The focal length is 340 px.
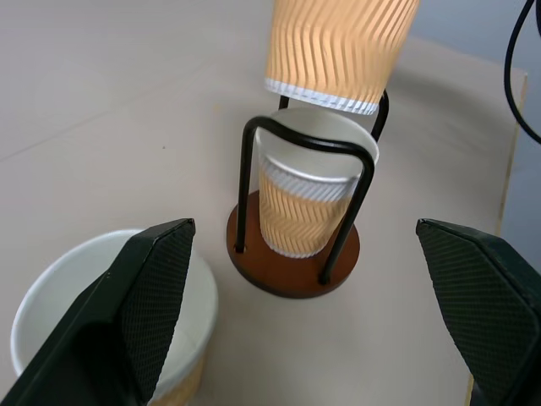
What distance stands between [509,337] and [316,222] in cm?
14.4

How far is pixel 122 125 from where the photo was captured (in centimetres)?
34.2

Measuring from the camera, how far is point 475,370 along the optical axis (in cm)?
7.5

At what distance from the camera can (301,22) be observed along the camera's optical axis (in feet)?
0.431

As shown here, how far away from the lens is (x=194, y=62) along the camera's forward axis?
451mm

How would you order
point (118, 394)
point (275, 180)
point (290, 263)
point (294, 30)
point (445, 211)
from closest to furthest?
1. point (118, 394)
2. point (294, 30)
3. point (275, 180)
4. point (290, 263)
5. point (445, 211)

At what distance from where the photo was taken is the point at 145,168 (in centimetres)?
30.1

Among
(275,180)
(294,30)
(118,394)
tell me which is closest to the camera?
(118,394)

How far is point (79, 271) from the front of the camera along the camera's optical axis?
15.1cm

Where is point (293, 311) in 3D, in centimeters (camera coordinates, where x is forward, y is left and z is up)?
(22.6, -1.6, -7.3)

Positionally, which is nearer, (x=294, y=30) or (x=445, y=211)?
(x=294, y=30)

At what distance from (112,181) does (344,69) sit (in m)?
0.227

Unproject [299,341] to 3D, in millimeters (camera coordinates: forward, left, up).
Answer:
(213, -19, -87)

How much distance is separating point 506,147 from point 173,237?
0.429m

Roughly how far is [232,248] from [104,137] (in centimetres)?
18.5

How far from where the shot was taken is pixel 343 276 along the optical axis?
237 millimetres

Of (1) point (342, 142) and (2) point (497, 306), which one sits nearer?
(2) point (497, 306)

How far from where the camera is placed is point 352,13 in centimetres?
12.5

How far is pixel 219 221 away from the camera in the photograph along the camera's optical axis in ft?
0.886

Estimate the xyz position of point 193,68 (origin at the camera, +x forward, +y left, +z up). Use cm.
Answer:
(43.8, 10.1, 18.0)

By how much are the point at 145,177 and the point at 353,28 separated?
22.2cm

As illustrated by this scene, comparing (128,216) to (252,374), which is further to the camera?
(128,216)

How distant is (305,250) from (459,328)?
0.504 feet
